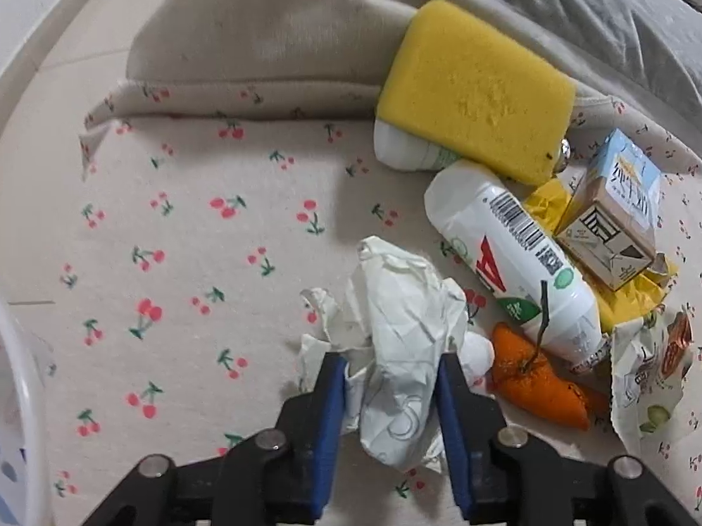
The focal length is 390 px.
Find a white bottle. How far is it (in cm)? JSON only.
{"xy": [514, 264], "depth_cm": 16.2}
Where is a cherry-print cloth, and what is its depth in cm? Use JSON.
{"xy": [185, 226], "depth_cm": 16.4}
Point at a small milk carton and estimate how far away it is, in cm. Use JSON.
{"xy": [615, 213], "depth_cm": 16.7}
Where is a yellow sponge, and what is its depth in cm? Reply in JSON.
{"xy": [476, 90], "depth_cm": 15.0}
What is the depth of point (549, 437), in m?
0.17
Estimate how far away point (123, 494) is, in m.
0.05
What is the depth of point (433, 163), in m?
0.19
